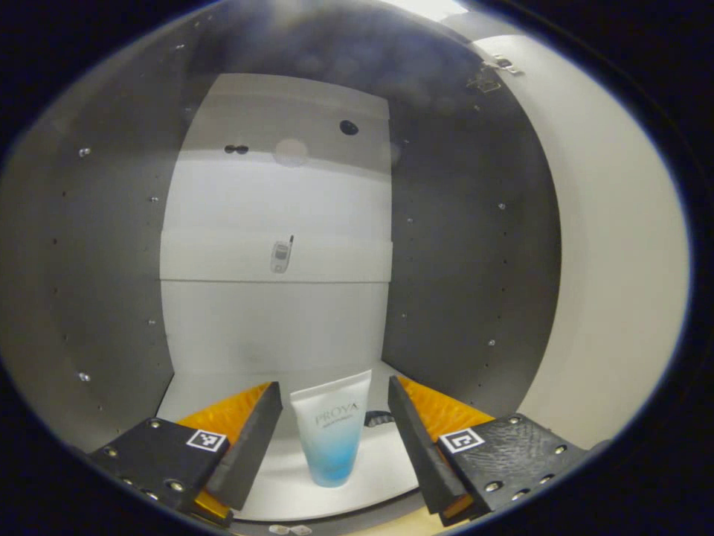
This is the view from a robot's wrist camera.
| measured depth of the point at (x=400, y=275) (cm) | 38.7 |
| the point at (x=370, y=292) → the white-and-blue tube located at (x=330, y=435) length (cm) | 29.6 |
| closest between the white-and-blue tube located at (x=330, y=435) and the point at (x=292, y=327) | white-and-blue tube located at (x=330, y=435) |
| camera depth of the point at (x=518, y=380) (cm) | 17.8 |
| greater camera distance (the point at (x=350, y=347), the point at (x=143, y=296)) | point at (x=350, y=347) |
